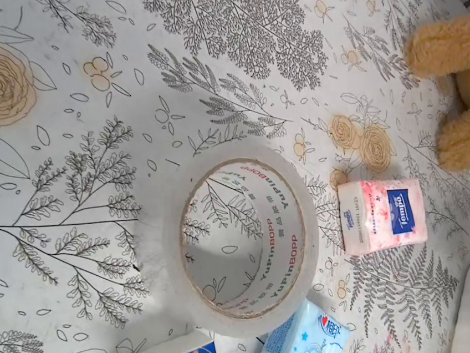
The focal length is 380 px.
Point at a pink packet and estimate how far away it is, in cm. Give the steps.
Location: (380, 207)
Edges: (378, 182), (386, 247)
Apparent size = √((386 − 378)² + (247 − 182)²) = 65 px
True size ≈ 4.7 cm
Distance = focal length × true size ÷ apparent size = 380 × 4.7 ÷ 65 = 27.5 cm
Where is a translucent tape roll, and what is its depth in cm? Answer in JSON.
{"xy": [240, 231], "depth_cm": 25.0}
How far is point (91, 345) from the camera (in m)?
0.195
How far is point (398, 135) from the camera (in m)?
0.353
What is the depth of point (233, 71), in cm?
25.7
